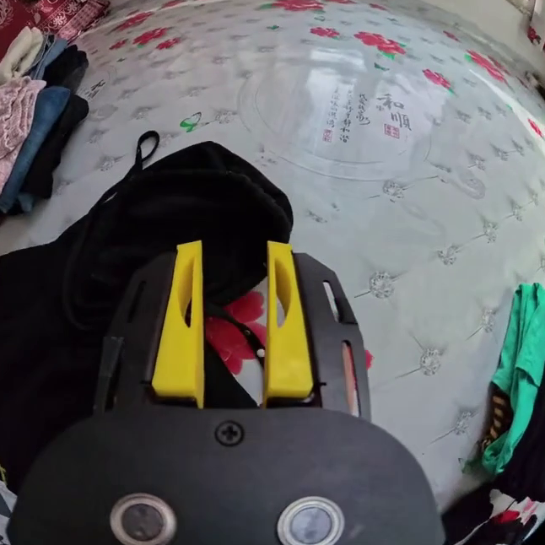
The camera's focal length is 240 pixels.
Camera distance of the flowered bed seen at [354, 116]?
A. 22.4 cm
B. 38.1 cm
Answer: B. 38.1 cm
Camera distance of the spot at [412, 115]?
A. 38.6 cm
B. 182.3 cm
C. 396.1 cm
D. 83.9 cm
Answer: A. 38.6 cm
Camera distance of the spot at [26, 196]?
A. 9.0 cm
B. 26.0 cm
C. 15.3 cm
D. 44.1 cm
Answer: B. 26.0 cm
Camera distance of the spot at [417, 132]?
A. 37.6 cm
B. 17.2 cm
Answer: A. 37.6 cm
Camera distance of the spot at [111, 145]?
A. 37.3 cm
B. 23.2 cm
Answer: A. 37.3 cm
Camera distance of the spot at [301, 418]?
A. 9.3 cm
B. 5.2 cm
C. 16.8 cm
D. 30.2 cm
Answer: B. 5.2 cm
